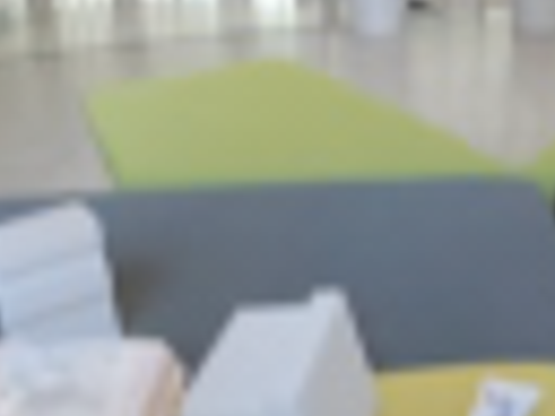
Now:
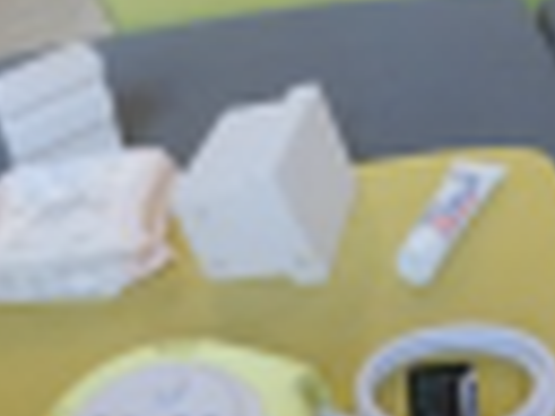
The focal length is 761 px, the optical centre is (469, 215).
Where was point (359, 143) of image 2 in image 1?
[377, 349]
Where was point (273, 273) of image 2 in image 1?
out of view
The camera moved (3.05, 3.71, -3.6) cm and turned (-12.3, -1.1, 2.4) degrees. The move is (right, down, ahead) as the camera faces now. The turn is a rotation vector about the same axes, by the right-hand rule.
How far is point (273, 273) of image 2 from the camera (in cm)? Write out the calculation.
Match in image 1: out of view, so can't triangulate
Estimated depth ~ 43.3 cm
